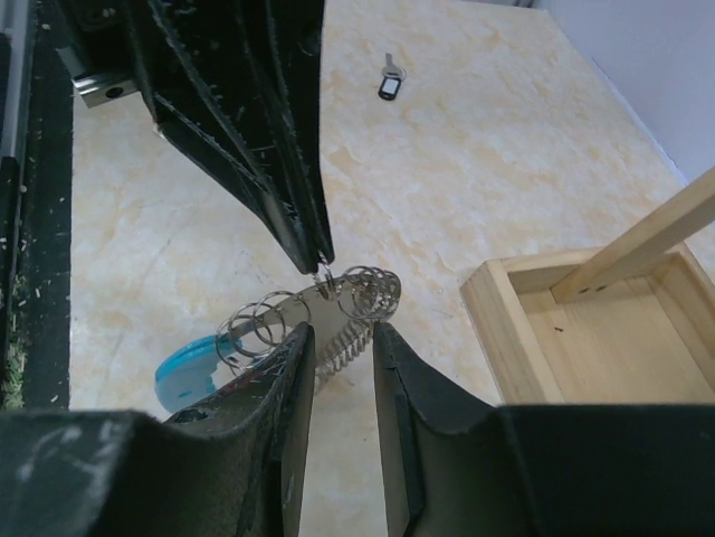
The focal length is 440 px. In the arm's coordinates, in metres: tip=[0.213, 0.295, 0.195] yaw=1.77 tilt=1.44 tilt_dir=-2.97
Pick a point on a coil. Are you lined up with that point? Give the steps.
Coil: pixel (344, 346)
Where the gripper would land if lowered straight down: (278, 440)
Error right in the picture ~ 0.010 m
Error up in the picture ~ 0.014 m
Picture right, in the arm's axes = (cos(yaw), sin(yaw)) = (cos(1.77), sin(1.77)) = (-0.198, 0.980)
Picture up, in the arm's axes = (-sin(yaw), cos(yaw)) = (-0.980, -0.198)
Move = error right * picture right + error up * picture up = 0.010 * (-0.198, 0.980) + 0.014 * (-0.980, -0.198) = (-0.016, 0.007) m
Goal = tip + move = (0.213, 0.295) + (-0.016, 0.007) = (0.197, 0.302) m
Distance to move = sqrt((-0.016)**2 + 0.007**2) = 0.017 m
Lined up (within 0.02 m)? 0.017 < 0.02, so yes
